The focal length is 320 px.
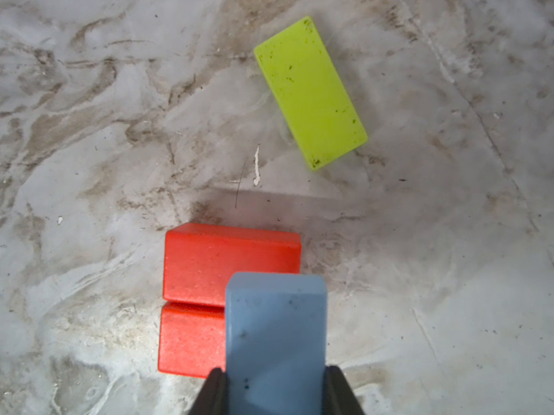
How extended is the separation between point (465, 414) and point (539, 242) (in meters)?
0.091

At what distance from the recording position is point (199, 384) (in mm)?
175

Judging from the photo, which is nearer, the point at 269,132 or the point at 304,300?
the point at 304,300

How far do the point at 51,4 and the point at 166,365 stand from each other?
18.0cm

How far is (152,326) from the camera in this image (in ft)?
0.570

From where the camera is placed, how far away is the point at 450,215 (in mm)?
160

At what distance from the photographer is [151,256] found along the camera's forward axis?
171 mm

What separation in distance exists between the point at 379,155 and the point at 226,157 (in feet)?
0.255

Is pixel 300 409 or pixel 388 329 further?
pixel 388 329

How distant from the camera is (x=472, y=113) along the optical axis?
0.510 feet

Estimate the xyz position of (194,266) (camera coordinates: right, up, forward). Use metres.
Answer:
(-0.036, -0.024, 0.139)

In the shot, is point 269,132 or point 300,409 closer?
point 300,409

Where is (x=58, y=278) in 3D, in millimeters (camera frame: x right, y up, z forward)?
(-120, -36, 175)

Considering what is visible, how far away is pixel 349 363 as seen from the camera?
0.553ft

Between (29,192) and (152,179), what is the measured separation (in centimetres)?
6.9

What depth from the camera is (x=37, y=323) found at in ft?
0.583

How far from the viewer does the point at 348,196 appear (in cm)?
16.2
